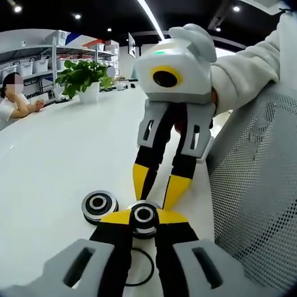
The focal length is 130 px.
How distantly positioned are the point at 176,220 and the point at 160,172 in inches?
4.85

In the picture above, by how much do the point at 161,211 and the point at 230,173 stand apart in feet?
0.472

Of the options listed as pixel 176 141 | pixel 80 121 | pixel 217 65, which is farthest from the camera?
pixel 80 121

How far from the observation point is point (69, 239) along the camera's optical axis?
101 mm

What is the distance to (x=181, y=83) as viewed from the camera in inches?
4.24

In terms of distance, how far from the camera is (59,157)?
9.31 inches

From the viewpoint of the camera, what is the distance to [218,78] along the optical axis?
0.519 ft

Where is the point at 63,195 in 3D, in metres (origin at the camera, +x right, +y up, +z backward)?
(-0.124, -0.069, -0.154)

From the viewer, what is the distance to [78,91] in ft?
2.105

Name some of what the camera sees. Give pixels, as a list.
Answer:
- rubber ring [86, 208]

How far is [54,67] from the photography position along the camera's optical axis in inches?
61.37

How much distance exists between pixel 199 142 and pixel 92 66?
2.602 ft

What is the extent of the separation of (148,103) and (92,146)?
0.172 m

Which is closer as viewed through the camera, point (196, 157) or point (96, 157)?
point (196, 157)

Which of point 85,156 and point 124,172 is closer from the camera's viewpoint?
point 124,172

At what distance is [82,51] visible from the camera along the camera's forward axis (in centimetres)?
233.7

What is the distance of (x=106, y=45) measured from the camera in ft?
10.626

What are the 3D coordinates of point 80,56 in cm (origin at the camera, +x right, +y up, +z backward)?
(-186.6, 254.9, -258.4)
